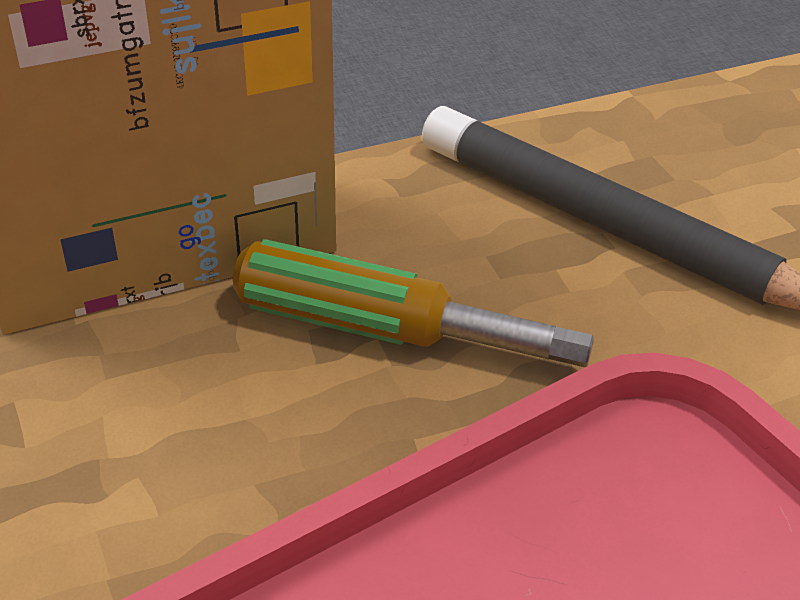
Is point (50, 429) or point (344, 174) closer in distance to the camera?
point (50, 429)

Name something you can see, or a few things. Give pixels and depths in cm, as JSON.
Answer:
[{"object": "marker", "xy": [615, 209], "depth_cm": 34.4}]

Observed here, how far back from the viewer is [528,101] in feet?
5.93

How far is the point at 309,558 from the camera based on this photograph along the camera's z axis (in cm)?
26.4

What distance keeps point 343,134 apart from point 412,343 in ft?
4.74

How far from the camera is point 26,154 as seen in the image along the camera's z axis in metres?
0.28

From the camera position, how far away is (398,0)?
6.648 ft

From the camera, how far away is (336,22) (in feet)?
6.46

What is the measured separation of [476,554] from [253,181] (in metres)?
0.12

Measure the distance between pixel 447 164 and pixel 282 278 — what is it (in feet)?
0.29

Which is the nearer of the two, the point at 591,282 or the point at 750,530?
the point at 750,530

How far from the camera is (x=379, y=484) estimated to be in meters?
0.27

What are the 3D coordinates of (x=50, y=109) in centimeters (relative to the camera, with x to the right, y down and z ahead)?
(-8.2, -4.5, 27.9)

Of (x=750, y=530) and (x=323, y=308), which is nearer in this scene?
(x=750, y=530)

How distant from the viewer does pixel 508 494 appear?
278mm

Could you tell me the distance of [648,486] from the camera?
0.922 ft

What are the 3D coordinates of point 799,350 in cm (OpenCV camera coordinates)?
(10.8, 1.4, 32.0)

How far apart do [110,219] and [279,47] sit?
63 mm
